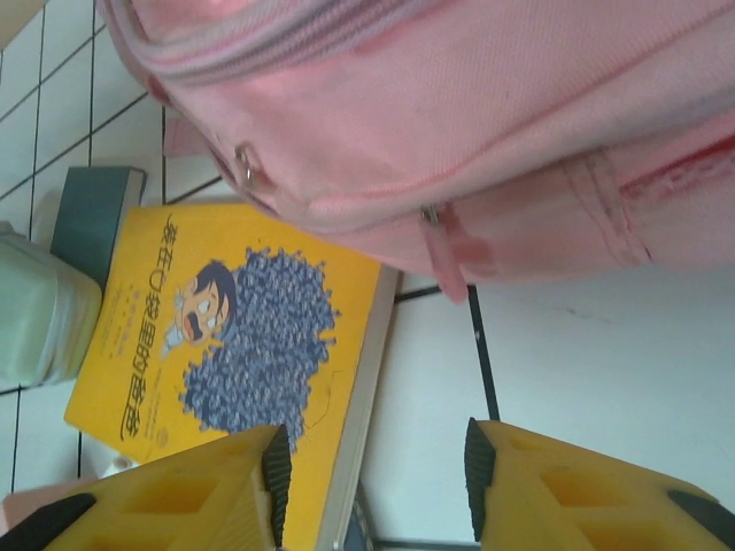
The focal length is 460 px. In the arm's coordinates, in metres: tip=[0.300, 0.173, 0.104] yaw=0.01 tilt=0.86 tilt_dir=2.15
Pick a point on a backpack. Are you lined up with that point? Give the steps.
Backpack: pixel (465, 142)
Where the gripper would land if it went straight down: (509, 418)
Offset right in the image ≈ 0.024 m, ignoring height (the point only appears left of the landing spot because of the viewpoint)
Offset up in the image ≈ 0.061 m
Image right, in the arm's axes = (cos(yaw), sin(yaw)) = (cos(0.01), sin(0.01)) = (1.000, 0.010)
Image up, in the arm's axes = (-sin(yaw), cos(yaw)) = (-0.010, 1.000)
Move = offset right · image right + offset up · image up = 0.024 · (1.000, 0.010) + 0.061 · (-0.010, 1.000) = (0.023, 0.061) m
New position = tip + move = (0.300, 0.173) + (0.023, 0.061) = (0.323, 0.234) m
Distance to move = √(0.023² + 0.061²) = 0.065 m
Lined up (within 0.02 m)? 0.065 ≥ 0.02, so no
